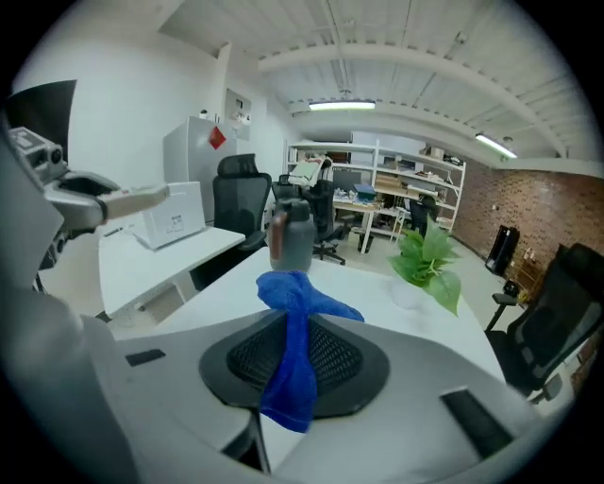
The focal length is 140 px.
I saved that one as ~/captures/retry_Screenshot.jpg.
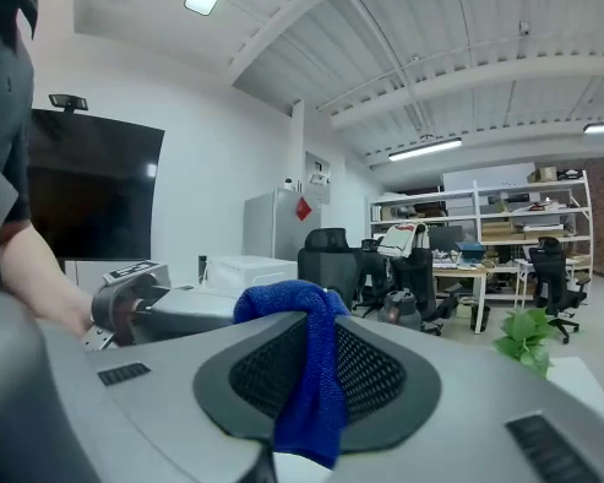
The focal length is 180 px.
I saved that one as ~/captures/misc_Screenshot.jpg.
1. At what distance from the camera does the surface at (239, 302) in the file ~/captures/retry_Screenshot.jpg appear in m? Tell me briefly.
Close to 0.32m.
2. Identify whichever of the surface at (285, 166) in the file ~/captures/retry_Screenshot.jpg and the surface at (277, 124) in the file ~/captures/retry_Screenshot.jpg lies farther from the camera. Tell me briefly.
My answer is the surface at (285, 166) in the file ~/captures/retry_Screenshot.jpg.
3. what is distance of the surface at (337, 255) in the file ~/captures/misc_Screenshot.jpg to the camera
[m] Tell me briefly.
That's 1.30m.
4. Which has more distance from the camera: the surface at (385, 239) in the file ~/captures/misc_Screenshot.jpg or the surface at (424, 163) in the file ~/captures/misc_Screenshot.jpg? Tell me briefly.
The surface at (424, 163) in the file ~/captures/misc_Screenshot.jpg is further.
